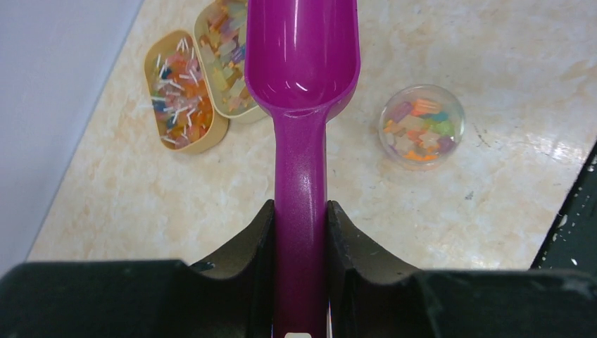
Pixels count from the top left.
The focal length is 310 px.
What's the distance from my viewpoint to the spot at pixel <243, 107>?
It's about 418 millimeters away.
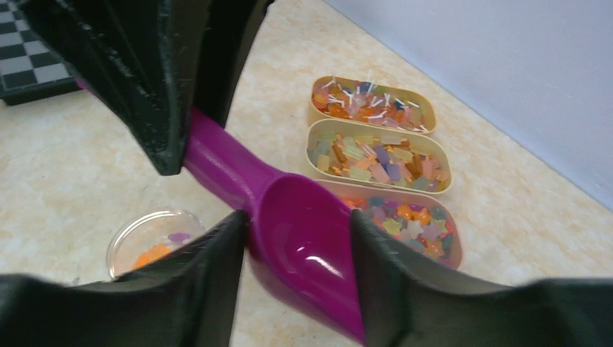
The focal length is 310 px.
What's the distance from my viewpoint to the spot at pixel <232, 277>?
It's about 120 millimeters away.
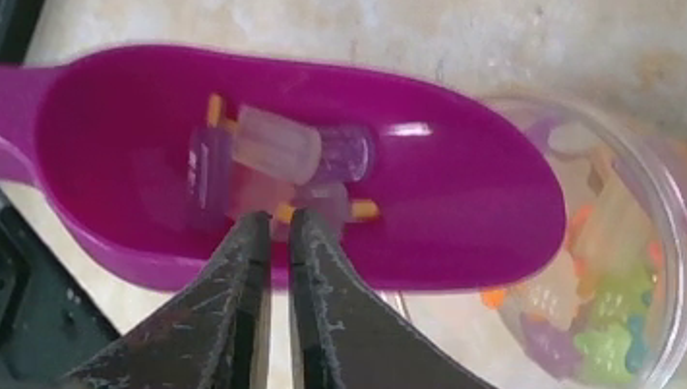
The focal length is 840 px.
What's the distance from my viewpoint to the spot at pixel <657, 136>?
It's about 230 millimeters away.
